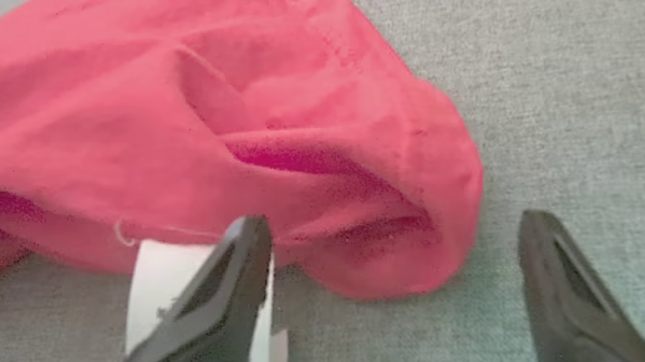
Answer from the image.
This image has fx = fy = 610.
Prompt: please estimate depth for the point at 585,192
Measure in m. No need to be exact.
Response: 0.14 m

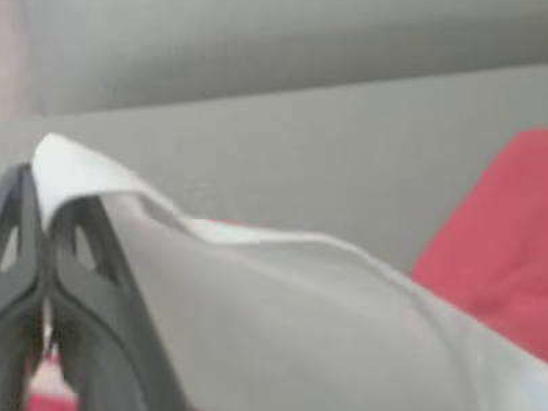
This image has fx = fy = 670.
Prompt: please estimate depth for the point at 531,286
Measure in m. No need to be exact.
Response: 0.30 m

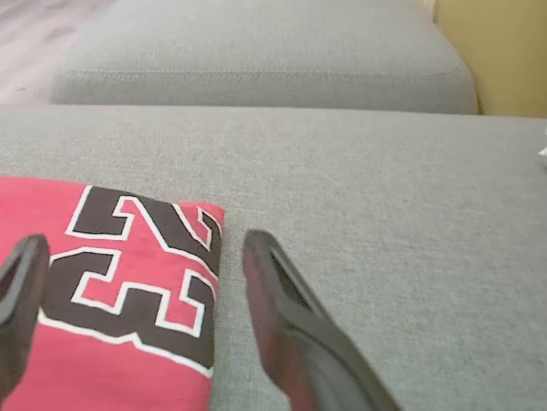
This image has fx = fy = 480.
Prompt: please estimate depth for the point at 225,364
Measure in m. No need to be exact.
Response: 0.19 m

